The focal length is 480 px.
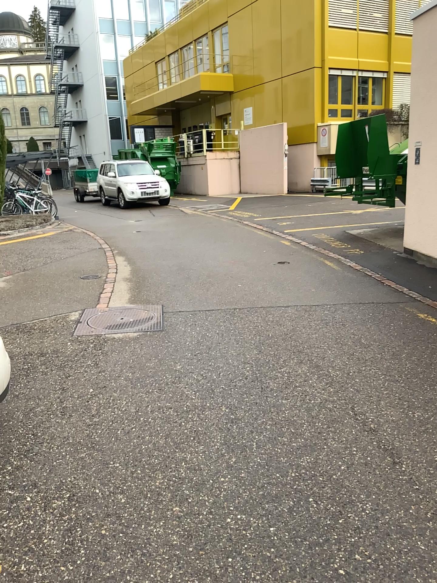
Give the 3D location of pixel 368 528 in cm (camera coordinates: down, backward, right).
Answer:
(105, -210, 66)

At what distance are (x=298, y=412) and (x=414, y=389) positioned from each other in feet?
2.94

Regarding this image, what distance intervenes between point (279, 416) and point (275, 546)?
1046mm

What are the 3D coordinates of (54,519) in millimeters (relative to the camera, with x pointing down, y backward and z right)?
(1056, -2182, -735)

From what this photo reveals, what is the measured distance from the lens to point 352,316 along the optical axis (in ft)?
15.7

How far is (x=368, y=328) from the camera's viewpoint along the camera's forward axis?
4.53 m

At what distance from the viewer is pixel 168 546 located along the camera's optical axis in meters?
2.02

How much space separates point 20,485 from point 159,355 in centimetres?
167

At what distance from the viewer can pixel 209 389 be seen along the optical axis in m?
3.38

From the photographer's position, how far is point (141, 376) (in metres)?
3.60

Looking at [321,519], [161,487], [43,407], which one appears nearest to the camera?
[321,519]

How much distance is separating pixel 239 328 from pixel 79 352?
143 centimetres

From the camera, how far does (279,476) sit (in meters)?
2.44

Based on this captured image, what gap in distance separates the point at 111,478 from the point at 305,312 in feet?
9.52

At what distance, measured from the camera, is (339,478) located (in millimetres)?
2418

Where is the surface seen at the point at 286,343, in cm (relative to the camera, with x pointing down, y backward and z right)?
(50, -414, 59)

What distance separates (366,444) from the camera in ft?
8.86

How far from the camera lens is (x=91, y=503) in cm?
228

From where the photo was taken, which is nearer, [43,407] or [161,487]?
[161,487]

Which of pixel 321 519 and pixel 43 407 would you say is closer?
pixel 321 519

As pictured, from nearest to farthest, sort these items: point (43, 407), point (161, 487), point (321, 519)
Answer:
1. point (321, 519)
2. point (161, 487)
3. point (43, 407)

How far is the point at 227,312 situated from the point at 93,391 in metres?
1.88
